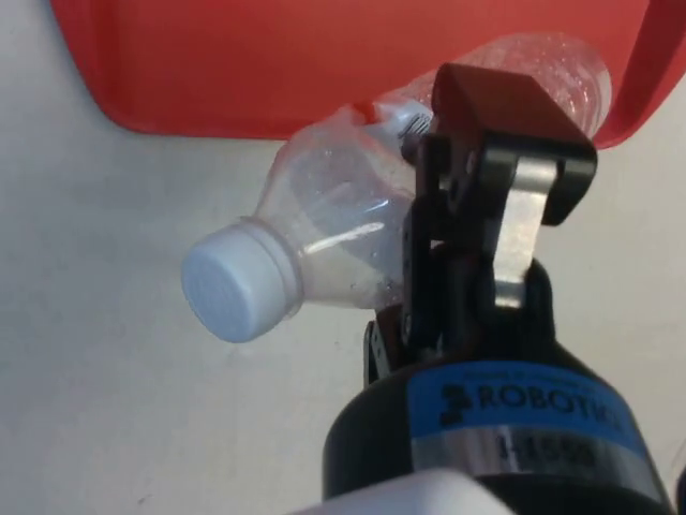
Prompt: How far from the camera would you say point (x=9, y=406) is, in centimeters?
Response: 48.1 centimeters

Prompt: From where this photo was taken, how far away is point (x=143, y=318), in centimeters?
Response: 46.4 centimeters

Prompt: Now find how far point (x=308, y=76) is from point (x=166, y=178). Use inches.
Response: 4.3 inches

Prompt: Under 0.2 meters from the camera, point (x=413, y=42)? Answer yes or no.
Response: no

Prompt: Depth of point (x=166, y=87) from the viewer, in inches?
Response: 14.9 inches

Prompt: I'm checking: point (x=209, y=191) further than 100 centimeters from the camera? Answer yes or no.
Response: no

